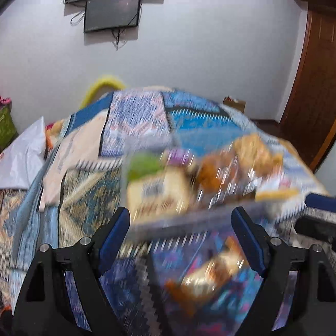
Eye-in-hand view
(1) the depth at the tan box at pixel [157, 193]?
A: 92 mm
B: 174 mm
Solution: B
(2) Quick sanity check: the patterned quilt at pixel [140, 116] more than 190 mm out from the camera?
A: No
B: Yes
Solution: B
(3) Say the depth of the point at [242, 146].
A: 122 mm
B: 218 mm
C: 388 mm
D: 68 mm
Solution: B
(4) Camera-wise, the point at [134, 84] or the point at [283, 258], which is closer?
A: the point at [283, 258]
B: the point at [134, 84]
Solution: A
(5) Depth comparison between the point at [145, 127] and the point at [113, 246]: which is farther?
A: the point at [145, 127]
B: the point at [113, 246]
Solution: A
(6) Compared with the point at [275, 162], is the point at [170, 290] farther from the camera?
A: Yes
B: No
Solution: B
